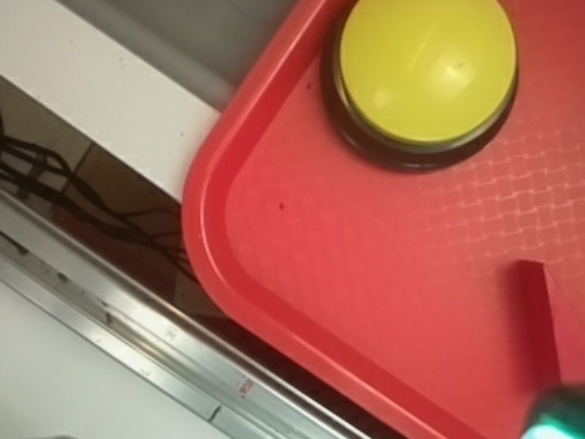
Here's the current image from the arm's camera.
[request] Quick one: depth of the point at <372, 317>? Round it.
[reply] about 0.25m
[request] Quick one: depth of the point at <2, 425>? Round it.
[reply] about 0.26m
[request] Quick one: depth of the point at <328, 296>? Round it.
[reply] about 0.25m
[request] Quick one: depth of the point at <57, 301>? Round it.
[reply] about 0.25m
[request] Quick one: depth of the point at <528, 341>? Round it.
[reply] about 0.24m
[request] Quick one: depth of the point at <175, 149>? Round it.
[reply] about 0.24m
